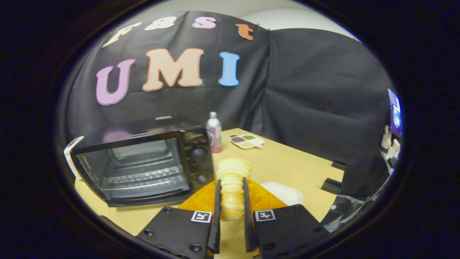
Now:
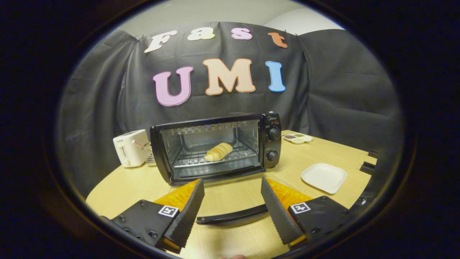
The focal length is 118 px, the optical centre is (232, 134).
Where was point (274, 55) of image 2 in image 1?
[232, 46]
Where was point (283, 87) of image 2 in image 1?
[236, 82]
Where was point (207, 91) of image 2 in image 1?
[145, 86]
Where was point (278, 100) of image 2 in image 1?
[228, 96]
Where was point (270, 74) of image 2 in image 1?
[223, 67]
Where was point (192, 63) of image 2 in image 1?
[135, 55]
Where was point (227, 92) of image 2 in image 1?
[168, 87]
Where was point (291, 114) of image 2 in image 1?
[242, 111]
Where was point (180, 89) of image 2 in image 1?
[118, 85]
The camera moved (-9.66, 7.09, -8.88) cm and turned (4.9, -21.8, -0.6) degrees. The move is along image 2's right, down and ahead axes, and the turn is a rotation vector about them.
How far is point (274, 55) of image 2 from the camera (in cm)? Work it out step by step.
Match in image 1: (232, 46)
Lens distortion: too large to triangulate
Depth by eye ≈ 75.4 cm
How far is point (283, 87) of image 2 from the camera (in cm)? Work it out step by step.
Match in image 1: (236, 82)
Lens distortion: too large to triangulate
Depth by eye ≈ 84.3 cm
